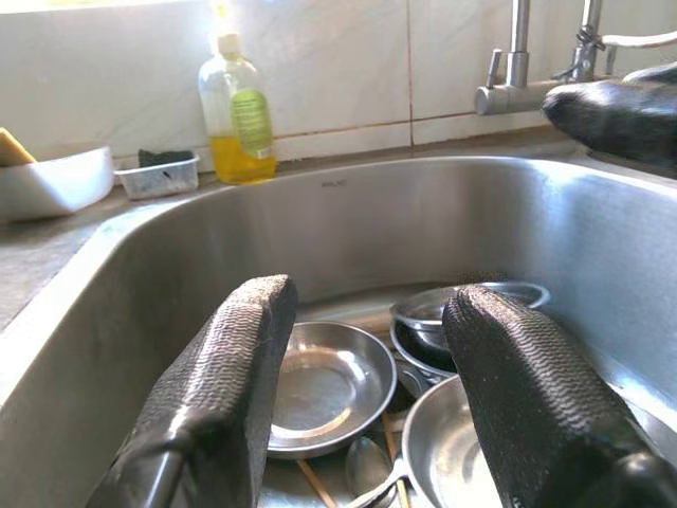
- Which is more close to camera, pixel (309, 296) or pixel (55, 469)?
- Pixel (55, 469).
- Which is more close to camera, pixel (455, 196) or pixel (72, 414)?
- Pixel (72, 414).
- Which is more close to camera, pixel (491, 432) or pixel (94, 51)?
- Pixel (491, 432).
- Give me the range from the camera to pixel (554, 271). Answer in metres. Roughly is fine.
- 0.46 meters.
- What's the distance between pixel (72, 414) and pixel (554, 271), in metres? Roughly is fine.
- 0.45 meters.
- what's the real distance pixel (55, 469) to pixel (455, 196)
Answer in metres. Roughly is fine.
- 0.45 meters.
